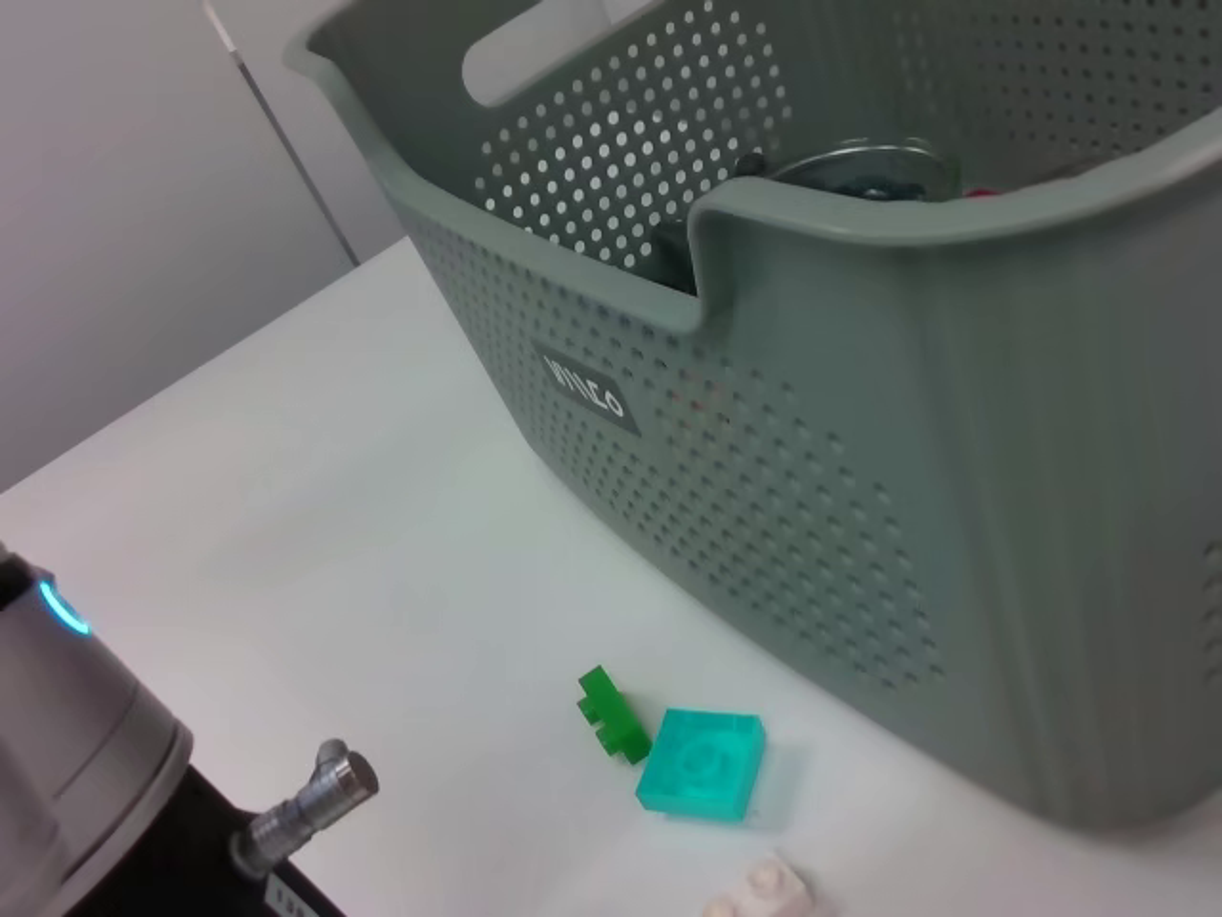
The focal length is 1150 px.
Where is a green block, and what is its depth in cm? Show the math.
Location: (621, 736)
Edge pixels: (582, 676), (638, 760)
Apparent span = √((638 − 582)² + (760 − 676)²) = 101 px
Physical span ≈ 3.4 cm
Distance = focal length × physical span ÷ apparent span = 1150 × 3.4 ÷ 101 = 38.7 cm
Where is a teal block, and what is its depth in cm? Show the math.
Location: (701, 768)
Edge pixels: (651, 756), (757, 771)
Apparent span = √((757 − 651)² + (771 − 756)²) = 107 px
Physical span ≈ 3.3 cm
Distance = focal length × physical span ÷ apparent span = 1150 × 3.3 ÷ 107 = 35.5 cm
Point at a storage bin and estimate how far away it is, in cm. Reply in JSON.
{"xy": [919, 444], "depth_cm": 22.2}
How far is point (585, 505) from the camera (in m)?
0.48
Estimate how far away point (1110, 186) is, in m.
0.17
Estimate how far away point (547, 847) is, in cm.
36.1
